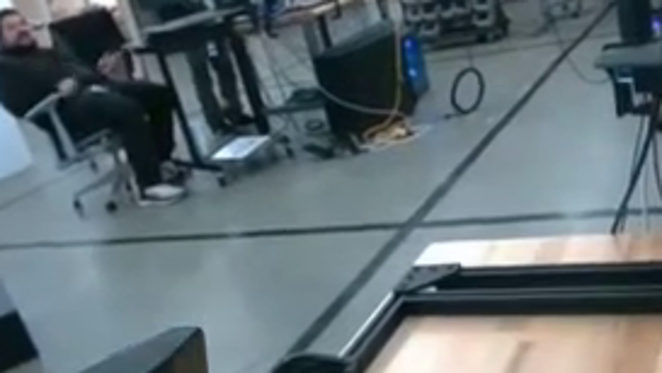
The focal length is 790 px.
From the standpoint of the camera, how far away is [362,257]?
10.267 ft

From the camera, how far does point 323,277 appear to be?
10.089 ft

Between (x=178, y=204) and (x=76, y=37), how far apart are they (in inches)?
48.27

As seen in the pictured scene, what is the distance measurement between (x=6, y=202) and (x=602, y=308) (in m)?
5.211

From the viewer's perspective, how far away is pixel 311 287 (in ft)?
9.856

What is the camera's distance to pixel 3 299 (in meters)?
3.256

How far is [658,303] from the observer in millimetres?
693

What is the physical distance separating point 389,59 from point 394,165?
0.816 meters

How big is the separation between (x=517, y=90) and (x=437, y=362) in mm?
4412

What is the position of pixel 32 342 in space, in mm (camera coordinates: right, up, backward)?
(-1161, -617, -3183)

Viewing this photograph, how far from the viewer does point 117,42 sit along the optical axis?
16.337 ft

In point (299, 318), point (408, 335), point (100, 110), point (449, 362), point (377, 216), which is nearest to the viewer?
point (449, 362)

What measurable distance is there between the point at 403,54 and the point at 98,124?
182.7 centimetres

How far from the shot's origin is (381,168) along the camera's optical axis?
4.194 m

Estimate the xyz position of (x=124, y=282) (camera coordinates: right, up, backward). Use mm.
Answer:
(-916, -434, -3629)

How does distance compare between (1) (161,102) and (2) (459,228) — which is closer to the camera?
(2) (459,228)

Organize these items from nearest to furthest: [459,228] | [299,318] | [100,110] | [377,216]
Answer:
[299,318] < [459,228] < [377,216] < [100,110]

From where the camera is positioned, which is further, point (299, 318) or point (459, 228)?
point (459, 228)

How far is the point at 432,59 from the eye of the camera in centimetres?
596.4

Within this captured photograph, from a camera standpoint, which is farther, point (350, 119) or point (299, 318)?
point (350, 119)

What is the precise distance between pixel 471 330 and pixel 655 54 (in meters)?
0.540

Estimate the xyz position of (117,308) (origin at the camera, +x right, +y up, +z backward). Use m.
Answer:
(-0.872, -0.510, -3.331)

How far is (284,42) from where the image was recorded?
5.417 metres
